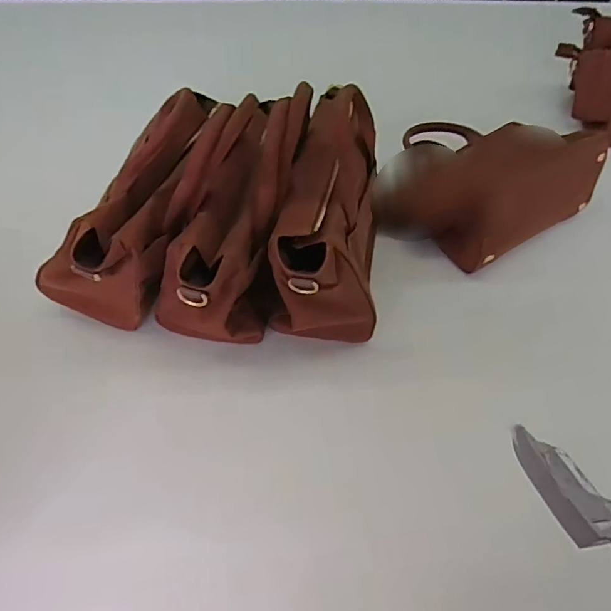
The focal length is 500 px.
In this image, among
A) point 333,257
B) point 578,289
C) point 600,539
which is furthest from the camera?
point 578,289

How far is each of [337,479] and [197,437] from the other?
147mm

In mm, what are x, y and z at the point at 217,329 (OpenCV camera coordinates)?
(-92, 26, 522)

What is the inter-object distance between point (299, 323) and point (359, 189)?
15.4cm

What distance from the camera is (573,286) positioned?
2.347 ft

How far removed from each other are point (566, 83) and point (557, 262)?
40.1cm

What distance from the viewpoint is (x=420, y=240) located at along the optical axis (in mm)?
699

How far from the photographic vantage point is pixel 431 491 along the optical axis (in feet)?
1.586

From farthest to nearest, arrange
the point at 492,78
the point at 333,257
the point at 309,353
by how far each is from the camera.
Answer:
the point at 492,78
the point at 309,353
the point at 333,257

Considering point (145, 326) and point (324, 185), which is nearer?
point (324, 185)

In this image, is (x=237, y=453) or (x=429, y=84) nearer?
(x=237, y=453)

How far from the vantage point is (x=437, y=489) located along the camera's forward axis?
18.97 inches

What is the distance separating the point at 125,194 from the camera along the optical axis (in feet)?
1.608

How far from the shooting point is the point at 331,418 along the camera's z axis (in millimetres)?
526

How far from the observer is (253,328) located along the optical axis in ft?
1.840

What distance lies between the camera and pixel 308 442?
518 millimetres

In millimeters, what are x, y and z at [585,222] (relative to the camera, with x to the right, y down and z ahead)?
(398, -118, 715)

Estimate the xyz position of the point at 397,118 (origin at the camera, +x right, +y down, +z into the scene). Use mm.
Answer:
(139, -283, 759)

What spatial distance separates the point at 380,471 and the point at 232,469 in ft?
0.485

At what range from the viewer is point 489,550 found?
1.483ft

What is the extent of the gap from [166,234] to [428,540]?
39.2cm

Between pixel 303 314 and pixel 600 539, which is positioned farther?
pixel 303 314

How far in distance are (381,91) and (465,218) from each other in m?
0.251
